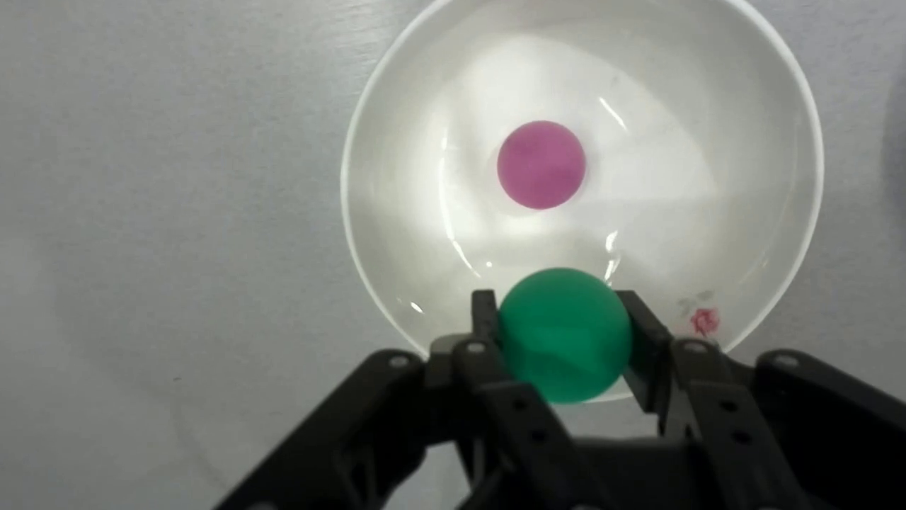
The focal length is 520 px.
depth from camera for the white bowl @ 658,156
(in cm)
Approximately 24.0 centimeters.
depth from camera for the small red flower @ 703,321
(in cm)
Approximately 22.1 centimeters.
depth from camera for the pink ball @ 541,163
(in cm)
Approximately 22.7 centimeters.
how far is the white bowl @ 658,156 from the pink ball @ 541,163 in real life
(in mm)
Approximately 59 millimeters.
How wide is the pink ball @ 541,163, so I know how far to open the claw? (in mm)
Approximately 39 millimeters.
